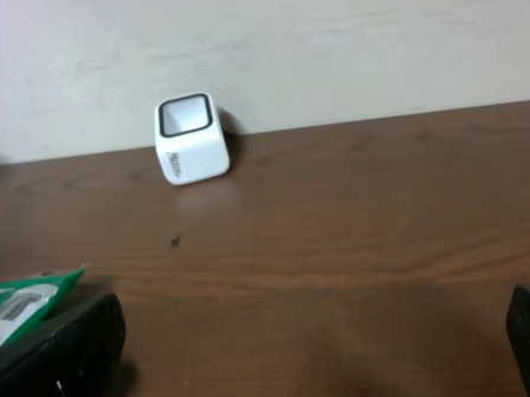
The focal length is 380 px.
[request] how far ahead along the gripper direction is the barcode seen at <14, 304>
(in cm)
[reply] Around 16.3cm to go.
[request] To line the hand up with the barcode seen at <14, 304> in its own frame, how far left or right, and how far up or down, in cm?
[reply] Shift 23.8cm to the left and 14.4cm down.
